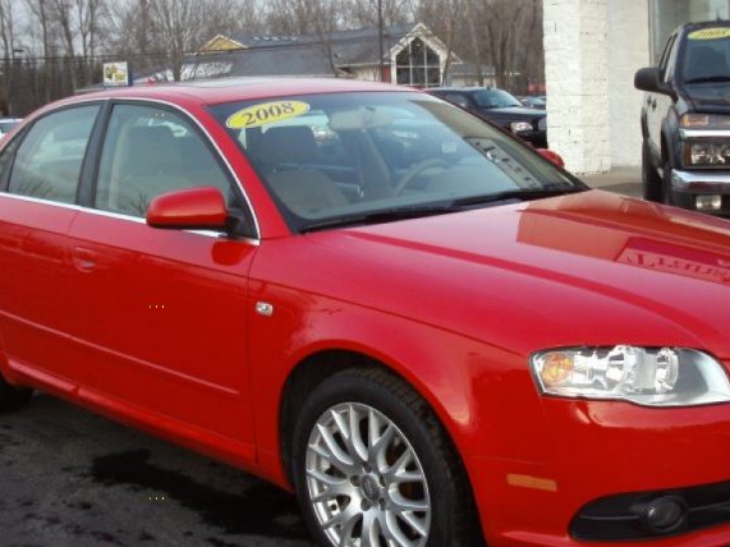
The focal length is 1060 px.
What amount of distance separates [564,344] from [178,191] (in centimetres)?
171

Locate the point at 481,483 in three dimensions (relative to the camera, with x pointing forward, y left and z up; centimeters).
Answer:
(290, -32, -57)

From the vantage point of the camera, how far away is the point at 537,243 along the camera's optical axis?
11.2ft

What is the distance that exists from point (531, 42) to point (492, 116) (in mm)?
22664

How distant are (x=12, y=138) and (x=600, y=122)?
10.6 m

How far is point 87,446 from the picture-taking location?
4.87 metres

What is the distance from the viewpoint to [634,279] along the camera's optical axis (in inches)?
121

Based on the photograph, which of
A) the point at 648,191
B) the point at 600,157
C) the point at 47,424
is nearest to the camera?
the point at 47,424

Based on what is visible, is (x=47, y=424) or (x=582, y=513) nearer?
(x=582, y=513)

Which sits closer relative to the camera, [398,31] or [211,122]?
[211,122]

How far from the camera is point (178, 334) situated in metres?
3.83

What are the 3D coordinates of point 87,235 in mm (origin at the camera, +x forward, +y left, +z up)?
(4309, 1118, 153)

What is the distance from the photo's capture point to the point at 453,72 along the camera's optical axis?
47.3 meters

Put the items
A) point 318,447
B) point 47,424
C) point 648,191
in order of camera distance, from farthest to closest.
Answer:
1. point 648,191
2. point 47,424
3. point 318,447

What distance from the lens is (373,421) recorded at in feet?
10.4

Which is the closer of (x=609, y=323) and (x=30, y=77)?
(x=609, y=323)

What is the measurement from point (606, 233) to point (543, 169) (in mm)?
1020

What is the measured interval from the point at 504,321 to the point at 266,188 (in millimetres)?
1202

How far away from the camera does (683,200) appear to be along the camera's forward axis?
7.15m

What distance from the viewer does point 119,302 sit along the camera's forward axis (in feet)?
13.4

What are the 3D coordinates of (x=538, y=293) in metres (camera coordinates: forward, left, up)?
(2.98, -0.49, -0.06)

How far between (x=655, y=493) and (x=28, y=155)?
3.51 metres

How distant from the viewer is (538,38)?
4064cm
